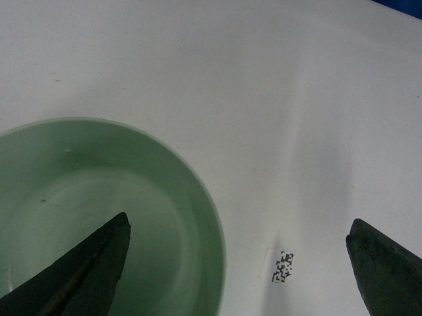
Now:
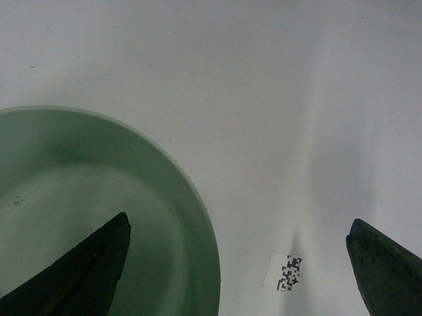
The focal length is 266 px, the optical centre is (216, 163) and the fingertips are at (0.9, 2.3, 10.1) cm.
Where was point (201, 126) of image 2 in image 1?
[206, 134]
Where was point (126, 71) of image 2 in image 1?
[140, 85]
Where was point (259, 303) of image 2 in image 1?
[256, 293]
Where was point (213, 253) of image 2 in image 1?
[221, 248]
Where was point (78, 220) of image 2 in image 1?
[97, 217]
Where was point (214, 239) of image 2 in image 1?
[222, 235]
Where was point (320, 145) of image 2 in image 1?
[306, 148]
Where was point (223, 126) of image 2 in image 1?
[224, 133]
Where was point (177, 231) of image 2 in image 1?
[185, 228]
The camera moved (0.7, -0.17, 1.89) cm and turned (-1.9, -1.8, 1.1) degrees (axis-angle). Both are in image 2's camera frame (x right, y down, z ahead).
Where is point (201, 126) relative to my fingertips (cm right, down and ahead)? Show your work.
Match in image 1: (206, 134)
Lens distortion: small
With the camera's turn undone = (206, 134) rotated by (1.9, 1.8, -1.1) degrees = (214, 125)
Disparity in x = 214 - 201 = 13 px
Pixels from centre = 214 - 216 = -2 px
Depth = (focal length × move right - pixels from centre × move ahead) / disparity = (266 × 0.7 - (-2) × 1.89) / 13 = (186.2 - (-3.78)) / 13 = 189.98 / 13 = 14.6 cm
Right of the camera = (x - centre x) × depth / focal length = (201 - 216) × 14.6 / 266 = -0.8 cm
Down from the camera = (y - centre y) × depth / focal length = (126 - 163) × 14.6 / 266 = -2.0 cm
From the fingertips = (right, down, depth) - fingertips = (-0.8, -2.0, 14.6) - (0.9, 2.3, 10.1) = (-1.7, -4.3, 4.5) cm
If I closed now, would that point be between the fingertips? no
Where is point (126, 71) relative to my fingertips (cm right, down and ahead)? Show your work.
Match in image 1: (140, 85)
Lens distortion: small
With the camera's turn undone = (140, 85) rotated by (1.9, 1.8, -1.1) degrees = (147, 77)
Disparity in x = 147 - 126 = 21 px
Pixels from centre = 147 - 216 = -69 px
Depth = (focal length × move right - pixels from centre × move ahead) / disparity = (266 × 0.7 - (-69) × 1.89) / 21 = (186.2 - (-130.41)) / 21 = 316.61 / 21 = 15.1 cm
Right of the camera = (x - centre x) × depth / focal length = (126 - 216) × 15.1 / 266 = -5.1 cm
Down from the camera = (y - centre y) × depth / focal length = (71 - 163) × 15.1 / 266 = -5.2 cm
From the fingertips = (right, down, depth) - fingertips = (-5.1, -5.2, 15.1) - (0.9, 2.3, 10.1) = (-6.0, -7.5, 5.0) cm
If I closed now, would that point be between the fingertips? no
